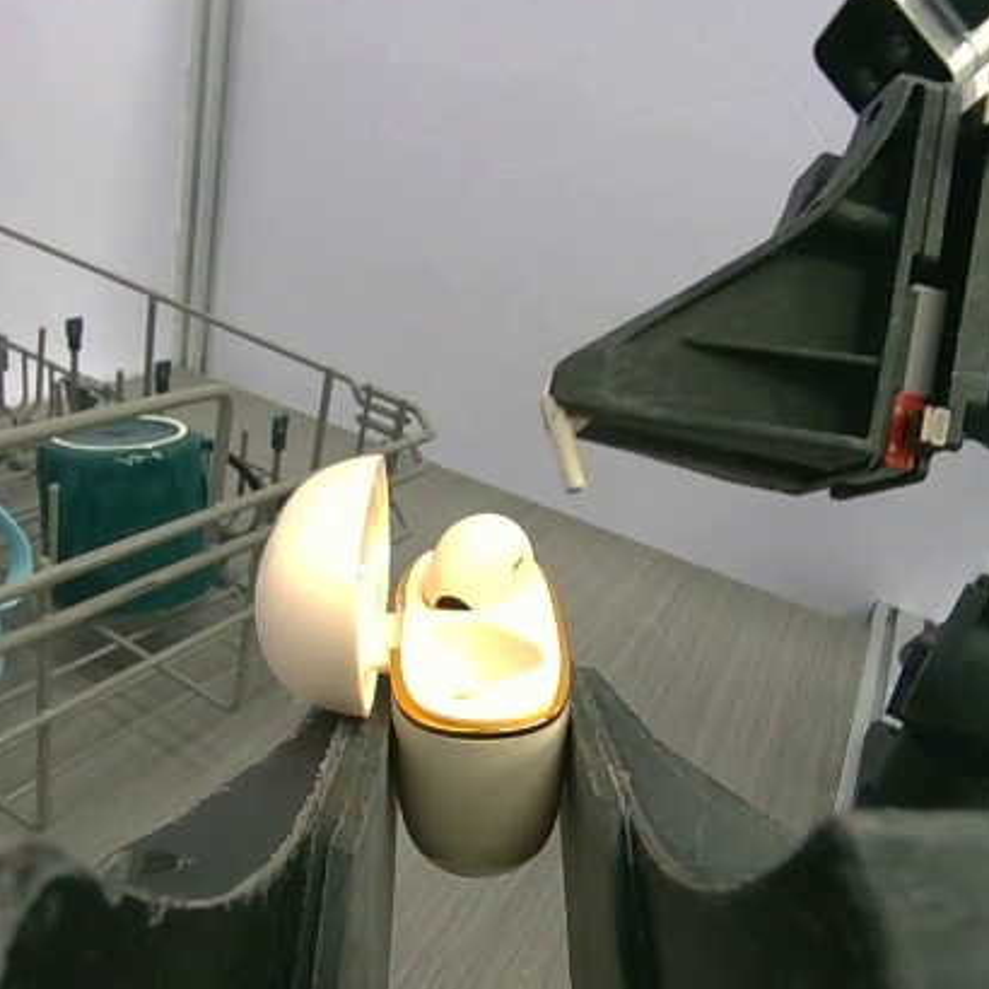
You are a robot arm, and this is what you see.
Q: How wide should I open the fingers to get around the pale earbud? Tell me briefly.
A: That'd be about 1.5 centimeters.
Q: What's the as-the-crow-flies distance from the pale earbud at (486, 563) to the cream charging case at (481, 679)? Tell me briefly.
A: I get 2.1 centimeters.
